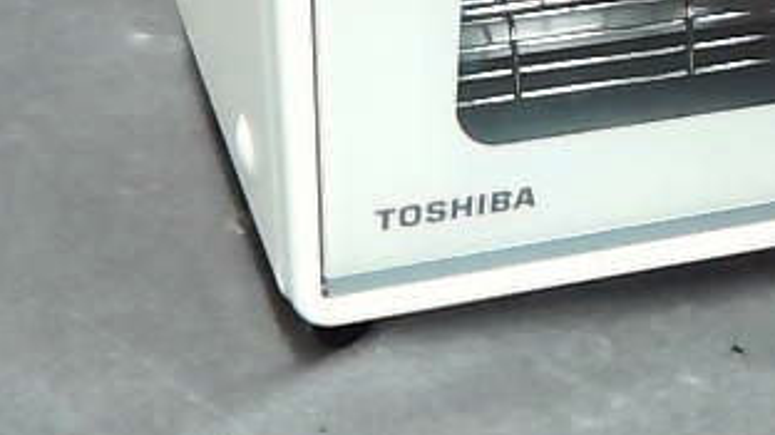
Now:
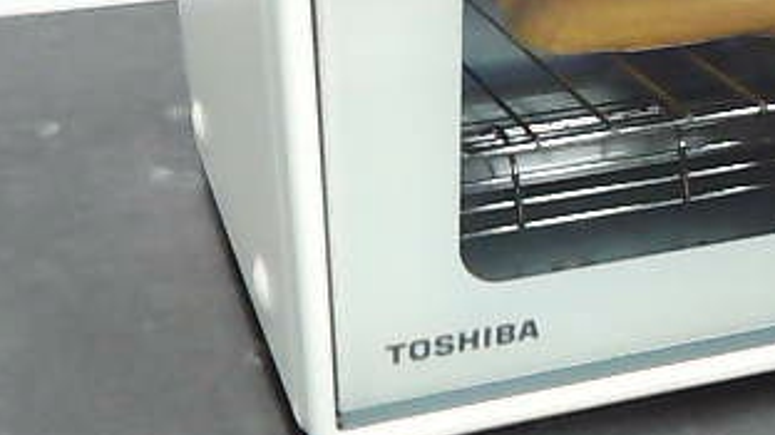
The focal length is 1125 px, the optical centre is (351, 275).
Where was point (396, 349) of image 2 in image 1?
[385, 214]
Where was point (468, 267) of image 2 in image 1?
[464, 129]
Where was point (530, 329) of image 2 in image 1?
[526, 196]
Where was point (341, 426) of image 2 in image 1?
[326, 293]
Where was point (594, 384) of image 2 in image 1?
[590, 255]
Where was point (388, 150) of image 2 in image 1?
out of view
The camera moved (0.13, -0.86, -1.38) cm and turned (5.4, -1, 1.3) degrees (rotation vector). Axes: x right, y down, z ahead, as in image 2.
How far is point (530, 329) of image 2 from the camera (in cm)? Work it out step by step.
In image 1: (526, 196)
Lens distortion: small
Corrected for the turn = (526, 196) rotated by (-5.4, 1, -1.3) degrees = (545, 298)
Disparity in y = 298 - 329 = -31 px
Pixels from centre = 298 - 275 = 23 px
Depth = (focal length * move down - pixels from centre * move ahead) / disparity = (1125 * (-0.86) - 23 * (-1.38)) / (-31) = (-967.5 - (-31.74)) / (-31) = -935.76 / (-31) = 30.2 cm
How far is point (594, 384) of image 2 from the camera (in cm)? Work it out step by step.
In image 1: (590, 255)
Lens distortion: small
Corrected for the turn = (590, 255) rotated by (-5.4, 1, -1.3) degrees = (612, 356)
Disparity in y = 356 - 384 = -28 px
Pixels from centre = 356 - 275 = 81 px
Depth = (focal length * move down - pixels from centre * move ahead) / disparity = (1125 * (-0.86) - 81 * (-1.38)) / (-28) = (-967.5 - (-111.78)) / (-28) = -855.72 / (-28) = 30.6 cm
